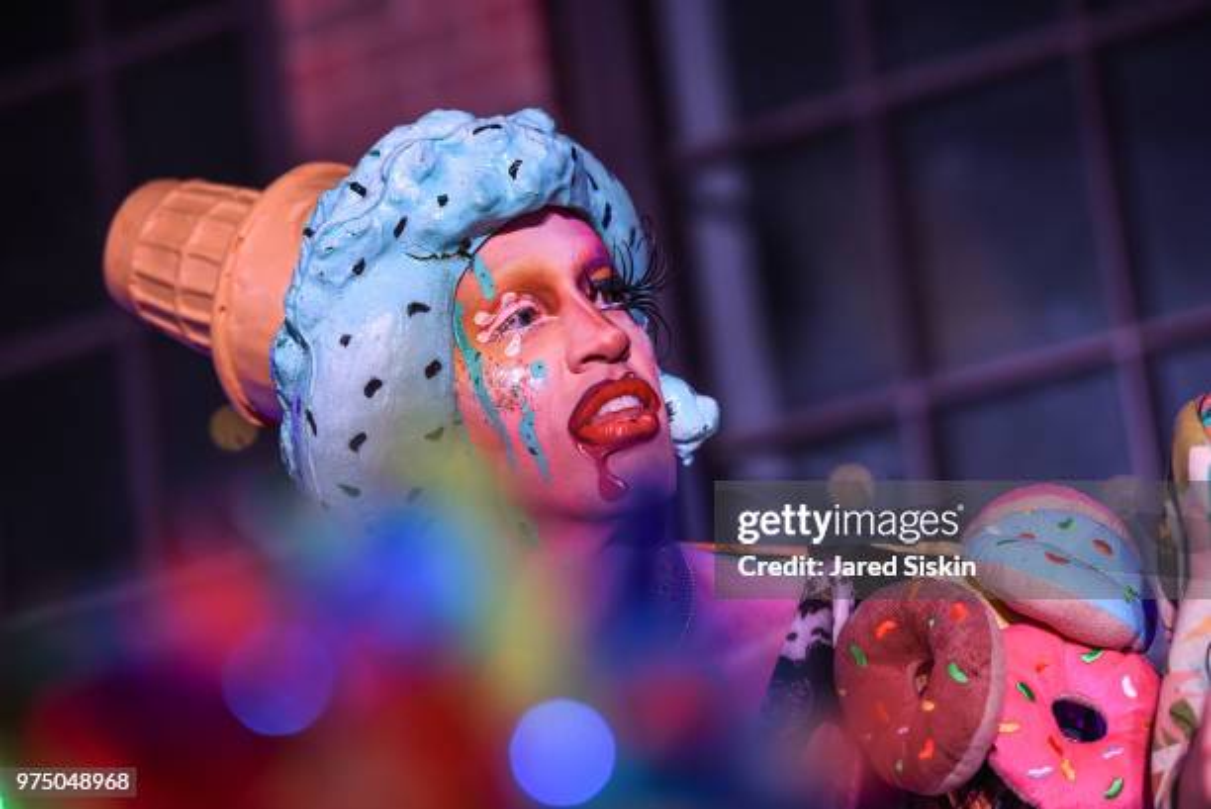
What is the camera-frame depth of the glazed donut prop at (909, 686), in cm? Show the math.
Edge pixels: (922, 577), (922, 796)
Actual size across the line of sight ~ 12.3 cm
Size in the image = 796 - 577 = 219 px
Focal length ~ 4140 px
Depth = focal length * actual size / size in the image = 4140 * 12.3 / 219 = 232.5 cm
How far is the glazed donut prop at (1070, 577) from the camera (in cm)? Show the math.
Edge pixels: (968, 526), (1156, 617)
Actual size across the line of sight ~ 11.9 cm
Size in the image = sqrt((1156 - 968)**2 + (617 - 526)**2) = 209 px
Depth = focal length * actual size / size in the image = 4140 * 11.9 / 209 = 235.7 cm
